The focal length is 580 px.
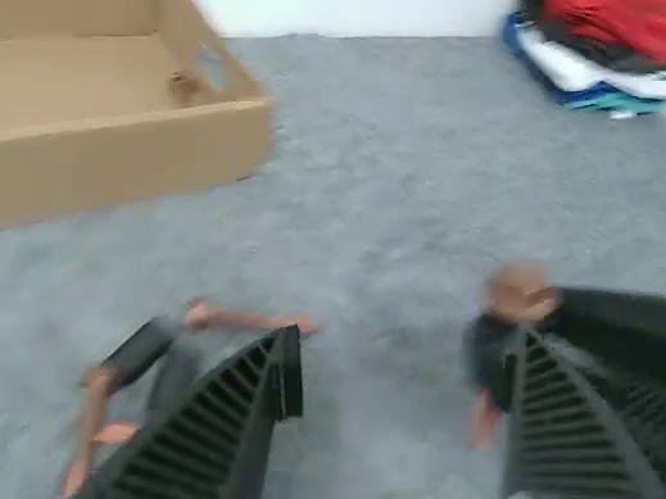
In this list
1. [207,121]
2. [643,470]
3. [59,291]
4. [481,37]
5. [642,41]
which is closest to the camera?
[643,470]

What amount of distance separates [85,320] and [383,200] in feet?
0.74

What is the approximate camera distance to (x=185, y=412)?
0.10 metres

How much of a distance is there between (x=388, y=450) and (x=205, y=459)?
0.24 m

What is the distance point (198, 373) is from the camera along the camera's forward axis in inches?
12.11

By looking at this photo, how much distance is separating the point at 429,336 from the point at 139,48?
33.1 cm

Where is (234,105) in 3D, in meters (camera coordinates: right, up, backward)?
(-0.060, 0.087, -0.351)

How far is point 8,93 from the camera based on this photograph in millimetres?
403

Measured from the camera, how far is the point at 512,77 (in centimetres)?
63.2

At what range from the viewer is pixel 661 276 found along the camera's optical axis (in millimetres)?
478

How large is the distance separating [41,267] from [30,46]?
0.21m

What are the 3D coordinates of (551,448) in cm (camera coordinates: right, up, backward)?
(3.3, -3.0, -8.8)

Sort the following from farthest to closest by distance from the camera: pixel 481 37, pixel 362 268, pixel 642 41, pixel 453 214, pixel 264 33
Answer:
pixel 481 37 > pixel 642 41 > pixel 264 33 > pixel 453 214 > pixel 362 268

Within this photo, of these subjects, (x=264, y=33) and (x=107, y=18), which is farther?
(x=264, y=33)

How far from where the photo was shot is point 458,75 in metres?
0.60

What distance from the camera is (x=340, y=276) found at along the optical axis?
38.0 cm

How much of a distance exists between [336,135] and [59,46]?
0.23m

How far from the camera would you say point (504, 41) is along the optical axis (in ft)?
2.24

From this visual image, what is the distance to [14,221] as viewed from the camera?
0.33m

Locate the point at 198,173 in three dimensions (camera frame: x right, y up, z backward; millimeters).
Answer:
(-88, 49, -378)

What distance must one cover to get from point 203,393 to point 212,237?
0.894ft

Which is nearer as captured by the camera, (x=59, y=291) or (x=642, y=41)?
(x=59, y=291)

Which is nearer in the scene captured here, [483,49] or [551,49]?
[551,49]
